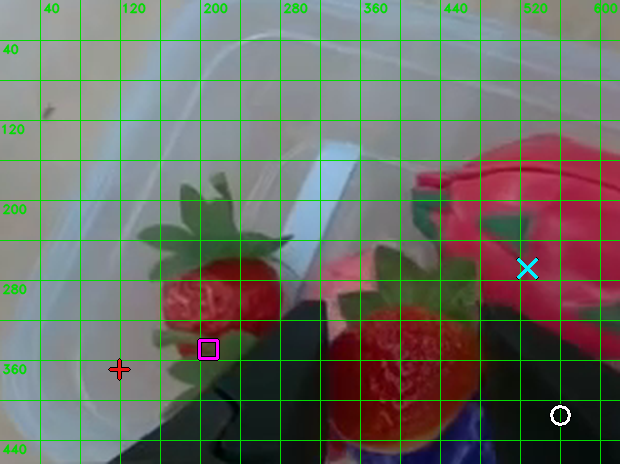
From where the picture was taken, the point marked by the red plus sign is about 20.0 cm away.
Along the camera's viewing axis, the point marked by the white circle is 7.3 cm out.
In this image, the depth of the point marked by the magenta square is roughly 15.9 cm.
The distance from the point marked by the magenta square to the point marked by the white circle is 10.0 cm.
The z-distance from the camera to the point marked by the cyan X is 13.7 cm.
